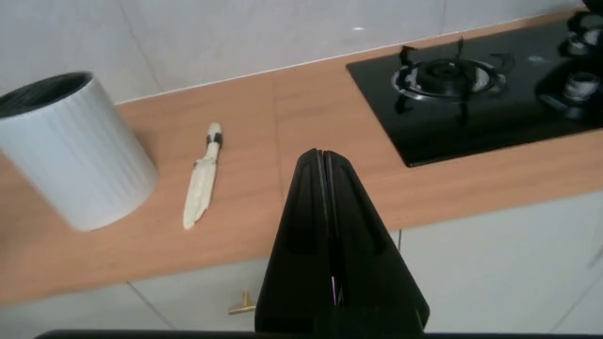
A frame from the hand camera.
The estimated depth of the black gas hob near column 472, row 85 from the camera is 22 inches.
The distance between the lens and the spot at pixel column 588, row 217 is 16 inches.
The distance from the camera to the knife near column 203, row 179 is 19 inches.
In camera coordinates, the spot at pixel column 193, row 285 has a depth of 16 inches.
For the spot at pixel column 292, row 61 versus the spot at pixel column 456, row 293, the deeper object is the spot at pixel column 292, row 61.
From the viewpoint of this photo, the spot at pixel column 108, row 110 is 17 inches away.
